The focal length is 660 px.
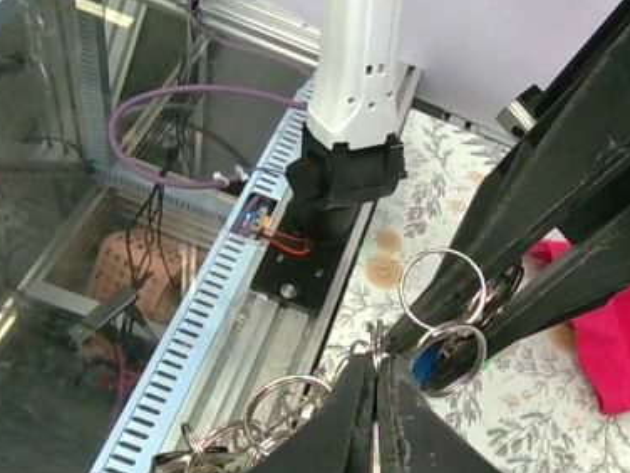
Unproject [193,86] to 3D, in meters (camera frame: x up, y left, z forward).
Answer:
(0.169, 0.136, 0.776)

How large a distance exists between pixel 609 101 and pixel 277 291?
1.591 ft

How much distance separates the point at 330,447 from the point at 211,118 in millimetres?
695

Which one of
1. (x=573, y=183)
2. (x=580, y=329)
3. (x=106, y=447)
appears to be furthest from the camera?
(x=580, y=329)

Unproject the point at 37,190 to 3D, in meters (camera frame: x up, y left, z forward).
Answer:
(0.042, 0.259, 0.650)

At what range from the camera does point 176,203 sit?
0.671 metres

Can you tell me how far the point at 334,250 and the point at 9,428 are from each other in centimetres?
31.8

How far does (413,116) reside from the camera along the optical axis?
80.8 centimetres

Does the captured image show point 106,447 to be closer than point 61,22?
Yes

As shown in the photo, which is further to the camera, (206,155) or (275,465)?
(206,155)

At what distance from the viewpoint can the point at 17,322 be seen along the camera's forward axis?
1.852 ft

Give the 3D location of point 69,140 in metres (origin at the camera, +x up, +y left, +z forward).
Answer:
(0.095, 0.244, 0.693)

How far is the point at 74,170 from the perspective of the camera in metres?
0.672

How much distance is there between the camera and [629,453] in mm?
588

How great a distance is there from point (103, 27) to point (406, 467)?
811mm

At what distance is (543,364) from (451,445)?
1.933 feet

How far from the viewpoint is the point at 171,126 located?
0.736m

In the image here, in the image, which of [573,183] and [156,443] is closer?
[573,183]

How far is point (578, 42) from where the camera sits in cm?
75.9

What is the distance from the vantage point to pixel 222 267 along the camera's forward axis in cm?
62.8

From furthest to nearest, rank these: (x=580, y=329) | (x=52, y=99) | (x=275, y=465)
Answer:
(x=52, y=99) > (x=580, y=329) > (x=275, y=465)

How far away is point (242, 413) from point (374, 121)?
262 millimetres

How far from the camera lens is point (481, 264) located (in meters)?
0.176
